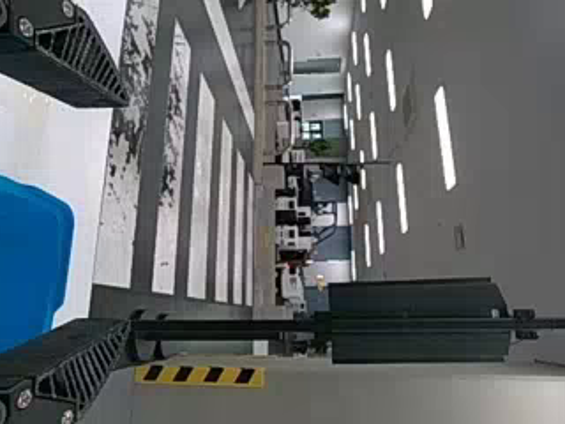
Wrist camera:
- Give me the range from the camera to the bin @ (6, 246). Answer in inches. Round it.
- 17 inches
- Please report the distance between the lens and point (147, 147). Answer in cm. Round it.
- 260 centimetres
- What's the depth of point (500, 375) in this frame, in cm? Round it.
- 217 centimetres
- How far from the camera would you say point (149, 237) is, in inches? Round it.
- 102 inches
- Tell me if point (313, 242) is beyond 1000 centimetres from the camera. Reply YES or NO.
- NO
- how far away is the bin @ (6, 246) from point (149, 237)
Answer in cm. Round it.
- 227 centimetres
